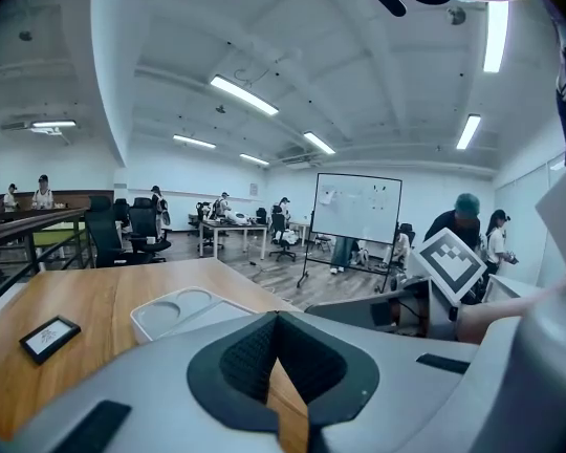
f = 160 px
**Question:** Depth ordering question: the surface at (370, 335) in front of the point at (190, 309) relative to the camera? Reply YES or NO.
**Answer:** YES.

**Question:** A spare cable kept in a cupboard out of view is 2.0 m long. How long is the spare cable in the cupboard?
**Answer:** 2.0 m

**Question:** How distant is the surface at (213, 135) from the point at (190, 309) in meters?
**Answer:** 5.90 m

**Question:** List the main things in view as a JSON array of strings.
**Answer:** ["gripper", "wooden table", "divided tray", "small dark-framed item", "whiteboard", "black-and-white marker", "office chairs", "desks", "people", "ceiling lights", "railing"]

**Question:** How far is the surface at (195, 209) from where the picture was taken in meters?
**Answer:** Roughly 5.50 m.

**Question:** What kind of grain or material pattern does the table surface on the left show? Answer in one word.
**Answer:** Wood

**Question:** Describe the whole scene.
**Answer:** This is a wide-angle view of a bright, open room with white walls and long ceiling lights. A gripper fills the bottom of the view beside a wooden table holding a pale divided tray and a small dark-framed item. Further back there are people, desks, office chairs and a whiteboard on a stand.

